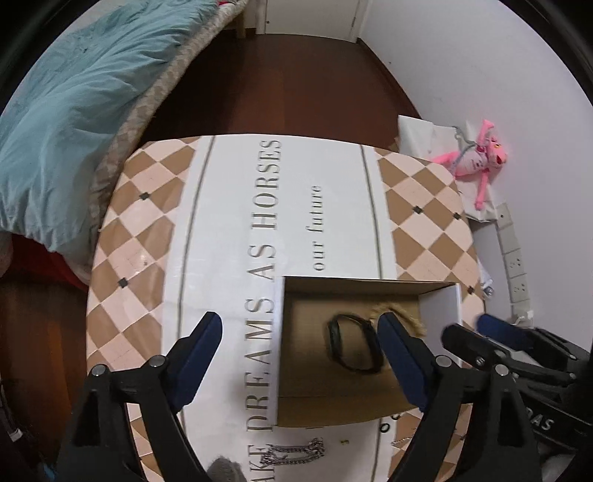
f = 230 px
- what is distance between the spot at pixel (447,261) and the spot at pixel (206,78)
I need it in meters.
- They're about 1.513 meters apart.
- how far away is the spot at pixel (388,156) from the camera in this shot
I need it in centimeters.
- The camera is 32.2 centimeters from the spot at pixel (388,156).
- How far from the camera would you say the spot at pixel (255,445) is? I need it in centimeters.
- About 17.9 centimeters from the camera.
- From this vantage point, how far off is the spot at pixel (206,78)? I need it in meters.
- I'd estimate 1.010 meters.
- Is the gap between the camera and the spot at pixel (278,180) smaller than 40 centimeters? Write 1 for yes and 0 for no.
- 1
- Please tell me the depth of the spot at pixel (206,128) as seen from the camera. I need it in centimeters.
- Its depth is about 87.0 centimeters.
